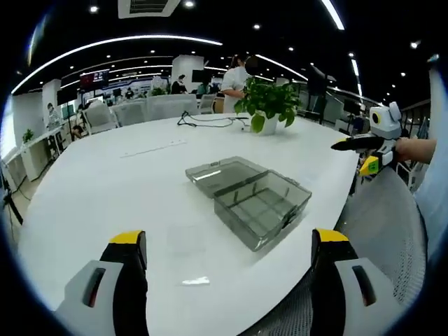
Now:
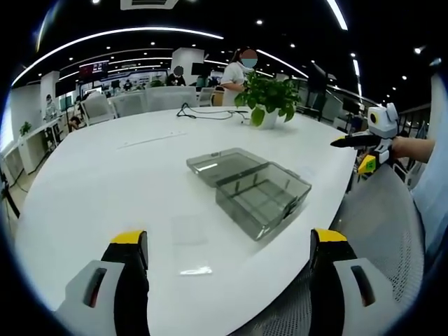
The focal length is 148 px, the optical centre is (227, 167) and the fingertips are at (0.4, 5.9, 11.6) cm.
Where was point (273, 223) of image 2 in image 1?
[271, 233]
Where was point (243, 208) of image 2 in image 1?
[240, 219]
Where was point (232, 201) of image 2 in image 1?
[230, 212]
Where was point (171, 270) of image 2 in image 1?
[170, 280]
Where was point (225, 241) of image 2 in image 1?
[223, 251]
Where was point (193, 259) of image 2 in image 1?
[191, 269]
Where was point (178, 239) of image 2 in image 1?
[177, 249]
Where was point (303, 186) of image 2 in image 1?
[303, 194]
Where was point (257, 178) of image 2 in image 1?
[257, 187]
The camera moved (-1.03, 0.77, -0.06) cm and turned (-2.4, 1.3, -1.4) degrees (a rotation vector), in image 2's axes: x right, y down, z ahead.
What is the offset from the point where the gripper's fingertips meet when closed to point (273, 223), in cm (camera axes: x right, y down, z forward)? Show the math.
Match in image 1: (271, 233)
Lens distortion: small
With the camera's turn undone = (271, 233) rotated by (2.4, -1.3, 1.4) degrees = (265, 226)
Shift in x = 265 - 273 = -8 px, too small to triangulate
Depth ≈ 19.6 cm
Right of the camera ≈ 6.6 cm
Down from the camera ≈ 8.2 cm
From the fingertips = (right, down, depth) - fingertips = (6.6, 8.2, 19.6) - (0.4, 5.9, 11.6) = (6.2, 2.3, 8.0) cm
Would the fingertips close on that exact spot? no
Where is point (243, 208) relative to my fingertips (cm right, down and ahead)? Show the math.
Match in image 1: (240, 219)
Lens distortion: small
With the camera's turn undone = (240, 219) rotated by (2.4, -1.3, 1.4) degrees = (235, 212)
Shift in x = 235 - 243 = -8 px, too small to triangulate
Depth ≈ 20.3 cm
Right of the camera ≈ 2.2 cm
Down from the camera ≈ 5.8 cm
From the fingertips = (right, down, depth) - fingertips = (2.2, 5.8, 20.3) - (0.4, 5.9, 11.6) = (1.8, -0.1, 8.7) cm
Would the fingertips close on that exact spot? no
